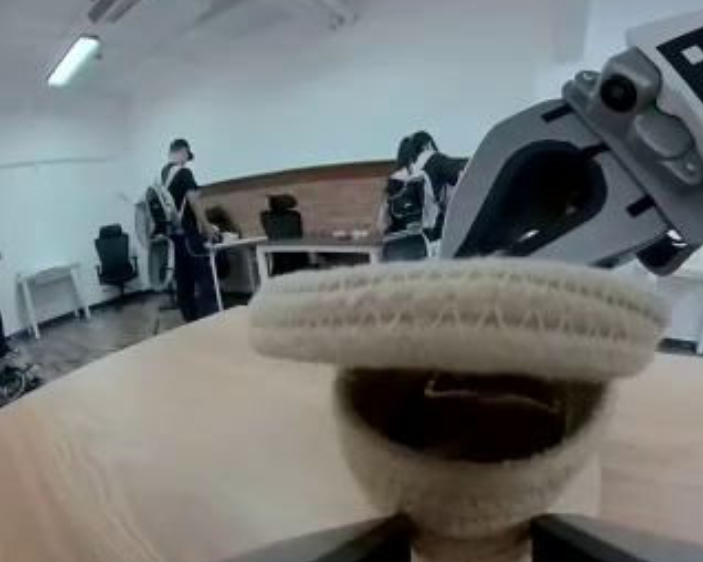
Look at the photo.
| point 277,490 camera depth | 18.4 centimeters |
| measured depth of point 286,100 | 343.3 centimeters |
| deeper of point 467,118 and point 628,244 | point 467,118 |
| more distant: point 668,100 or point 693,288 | point 693,288 |
